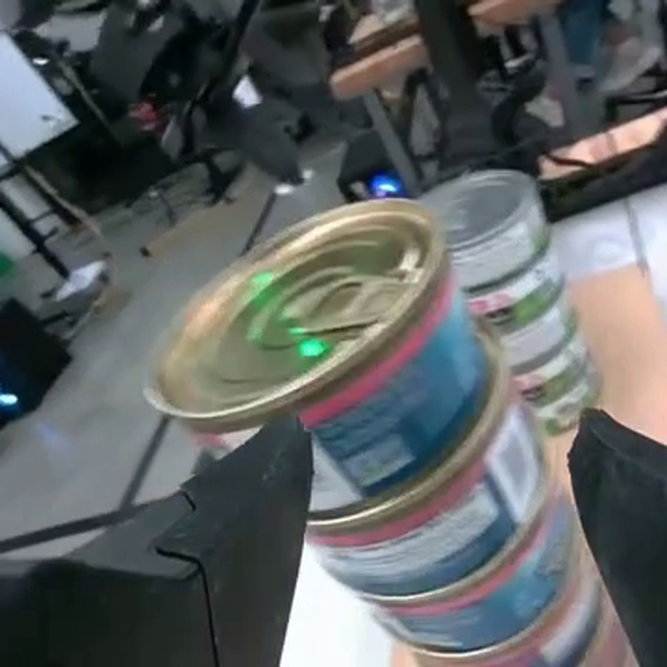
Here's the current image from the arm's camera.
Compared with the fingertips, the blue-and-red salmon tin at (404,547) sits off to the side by 0.5 centimetres to the left.
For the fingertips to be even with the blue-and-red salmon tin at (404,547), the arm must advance 3.6 centimetres.
